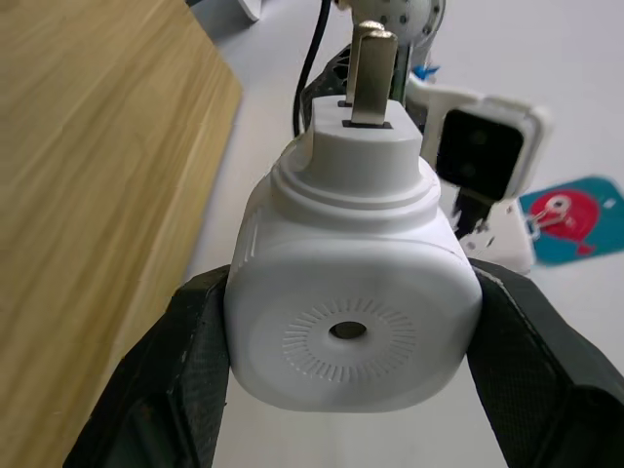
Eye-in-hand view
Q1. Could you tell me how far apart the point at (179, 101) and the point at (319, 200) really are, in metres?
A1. That's roughly 0.525 metres.

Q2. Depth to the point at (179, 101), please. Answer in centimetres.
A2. Roughly 53.3 centimetres from the viewpoint.

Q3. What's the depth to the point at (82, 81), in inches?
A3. Roughly 15.4 inches from the viewpoint.

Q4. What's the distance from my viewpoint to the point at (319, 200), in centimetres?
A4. Maybe 7.6 centimetres.

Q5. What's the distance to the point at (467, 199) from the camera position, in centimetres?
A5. Roughly 19.9 centimetres.

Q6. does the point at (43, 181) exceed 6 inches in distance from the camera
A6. yes

